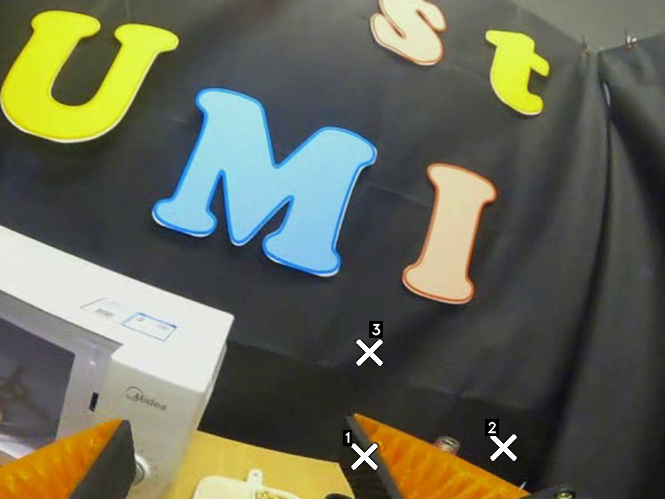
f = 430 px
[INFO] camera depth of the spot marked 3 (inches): 29.2
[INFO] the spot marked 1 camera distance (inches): 4.7
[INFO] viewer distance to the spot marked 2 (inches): 30.7
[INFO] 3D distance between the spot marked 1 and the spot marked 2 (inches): 34.3
